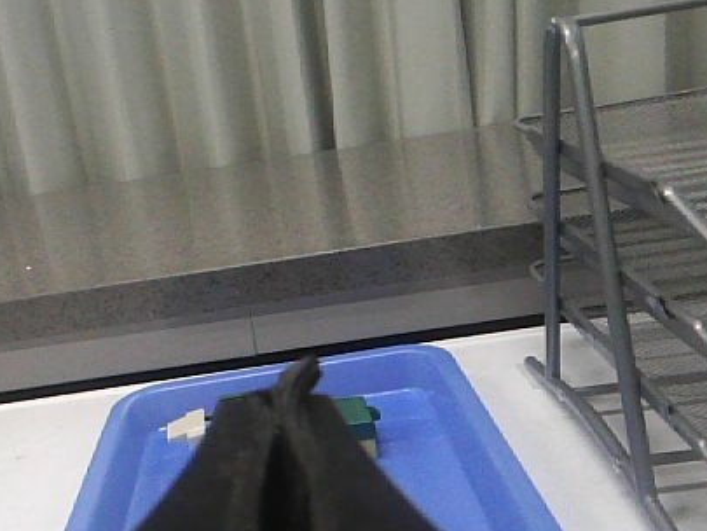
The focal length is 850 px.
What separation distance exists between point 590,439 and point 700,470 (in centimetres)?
7.2

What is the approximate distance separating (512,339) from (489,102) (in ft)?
2.188

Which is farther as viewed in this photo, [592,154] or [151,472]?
[151,472]

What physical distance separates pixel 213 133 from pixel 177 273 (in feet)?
1.982

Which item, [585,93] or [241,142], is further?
[241,142]

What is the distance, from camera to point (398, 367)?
672 mm

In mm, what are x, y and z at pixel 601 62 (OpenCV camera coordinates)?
(379, -314, 1364)

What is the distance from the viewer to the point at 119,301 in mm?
746

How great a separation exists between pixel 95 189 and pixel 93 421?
66.4 cm

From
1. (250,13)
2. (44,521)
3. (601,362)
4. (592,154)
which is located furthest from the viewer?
(250,13)

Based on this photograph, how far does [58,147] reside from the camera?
4.376ft

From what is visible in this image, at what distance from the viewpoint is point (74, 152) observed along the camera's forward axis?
1.353 meters

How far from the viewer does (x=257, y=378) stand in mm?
668

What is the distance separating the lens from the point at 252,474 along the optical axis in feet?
0.315

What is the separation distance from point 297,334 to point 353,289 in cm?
6.7

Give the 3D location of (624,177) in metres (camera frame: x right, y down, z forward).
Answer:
(0.136, -0.045, 0.448)

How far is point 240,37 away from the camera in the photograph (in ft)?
4.291

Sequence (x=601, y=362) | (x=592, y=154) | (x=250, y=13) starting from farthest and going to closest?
(x=250, y=13) > (x=601, y=362) > (x=592, y=154)

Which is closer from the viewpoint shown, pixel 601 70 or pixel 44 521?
pixel 44 521

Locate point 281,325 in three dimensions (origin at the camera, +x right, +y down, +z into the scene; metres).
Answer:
(-0.065, 0.054, 0.770)

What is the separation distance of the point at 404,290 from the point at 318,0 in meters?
0.678

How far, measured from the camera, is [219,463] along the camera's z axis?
0.320ft

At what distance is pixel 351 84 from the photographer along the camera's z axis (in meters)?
1.321
